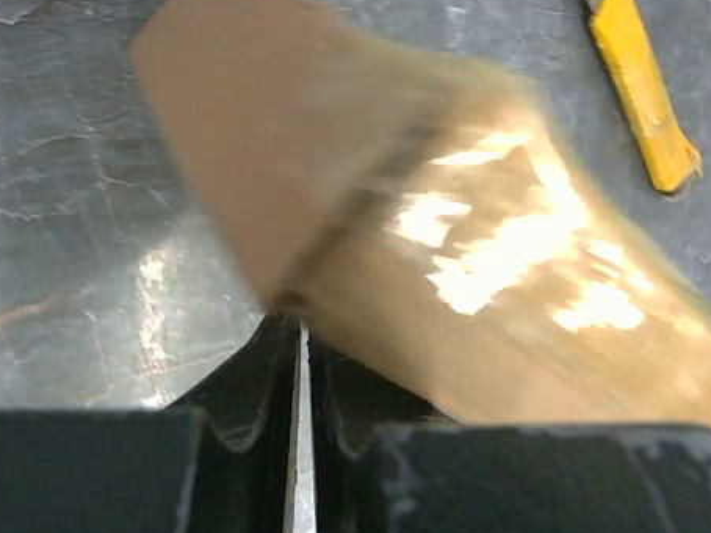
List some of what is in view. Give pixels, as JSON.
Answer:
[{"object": "box", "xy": [428, 212]}]

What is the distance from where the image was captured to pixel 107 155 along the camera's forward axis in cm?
16.6

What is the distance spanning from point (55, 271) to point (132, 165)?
0.120 ft

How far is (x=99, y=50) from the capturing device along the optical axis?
157 millimetres

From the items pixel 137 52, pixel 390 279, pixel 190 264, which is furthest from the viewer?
pixel 190 264

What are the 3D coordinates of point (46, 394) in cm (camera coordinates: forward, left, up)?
(17.4, 9.0, -3.7)

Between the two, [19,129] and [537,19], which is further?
[537,19]

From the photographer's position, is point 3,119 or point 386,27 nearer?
point 3,119

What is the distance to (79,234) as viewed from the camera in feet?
0.55

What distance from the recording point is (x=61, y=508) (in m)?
0.03

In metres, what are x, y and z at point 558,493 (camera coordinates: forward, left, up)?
(0.033, -0.010, -0.012)

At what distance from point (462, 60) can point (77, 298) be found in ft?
0.52

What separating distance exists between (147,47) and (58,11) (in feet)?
0.08

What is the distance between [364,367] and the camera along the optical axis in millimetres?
98

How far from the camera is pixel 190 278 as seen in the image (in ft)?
0.62

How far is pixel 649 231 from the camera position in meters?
0.33

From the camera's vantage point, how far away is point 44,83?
5.98 inches

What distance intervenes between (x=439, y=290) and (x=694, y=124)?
298mm
